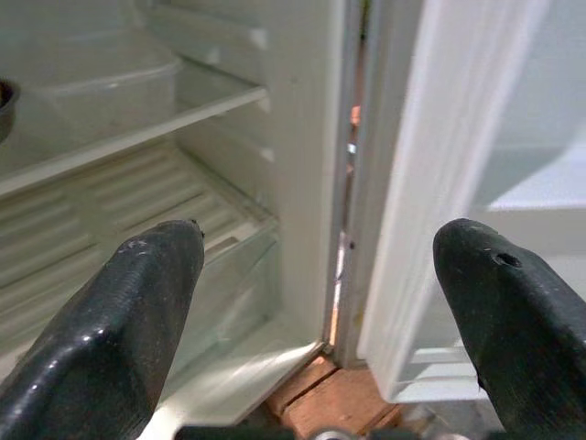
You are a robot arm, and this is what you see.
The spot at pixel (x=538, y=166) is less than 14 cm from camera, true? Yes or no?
no
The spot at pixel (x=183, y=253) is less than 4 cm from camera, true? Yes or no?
no
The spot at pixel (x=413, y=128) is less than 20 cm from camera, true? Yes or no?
no
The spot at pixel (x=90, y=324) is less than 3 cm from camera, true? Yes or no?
no
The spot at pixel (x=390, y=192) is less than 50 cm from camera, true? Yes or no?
yes
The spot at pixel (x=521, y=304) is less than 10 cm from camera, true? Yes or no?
yes
